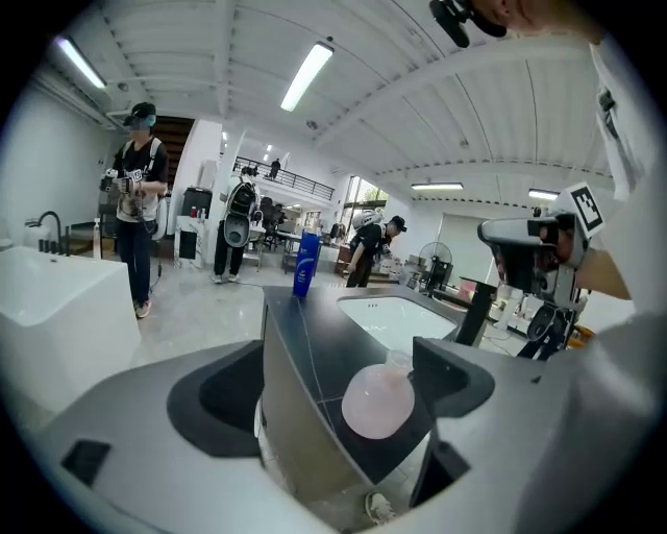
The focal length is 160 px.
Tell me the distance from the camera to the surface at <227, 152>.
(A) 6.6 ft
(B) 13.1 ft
A
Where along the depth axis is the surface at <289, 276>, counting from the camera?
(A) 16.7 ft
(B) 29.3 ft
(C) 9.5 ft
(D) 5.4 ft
C
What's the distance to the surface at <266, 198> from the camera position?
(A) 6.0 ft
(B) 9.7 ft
B
